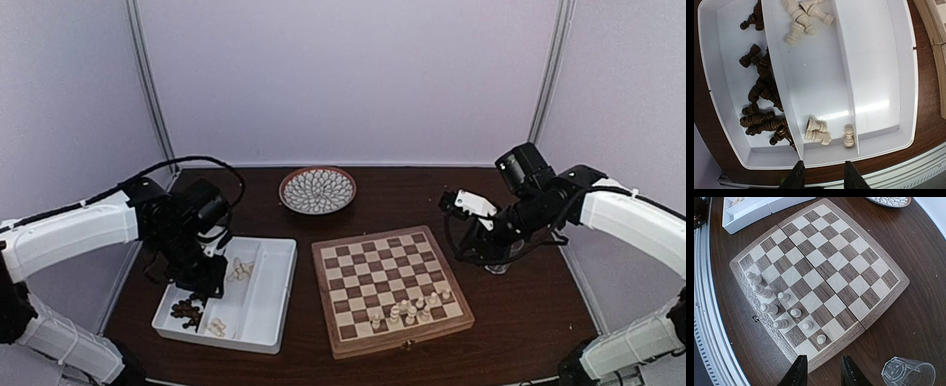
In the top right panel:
Question: From the wrist camera view, is the tray at pixel x=908, y=78 on the gripper's left side?
A) Yes B) No
Answer: B) No

Question: I'm the arm. In my wrist camera, how far is the tray at pixel x=908, y=78 above or below where I'm pointing?
A) 5.0 cm down B) 5.0 cm up
Answer: B) 5.0 cm up

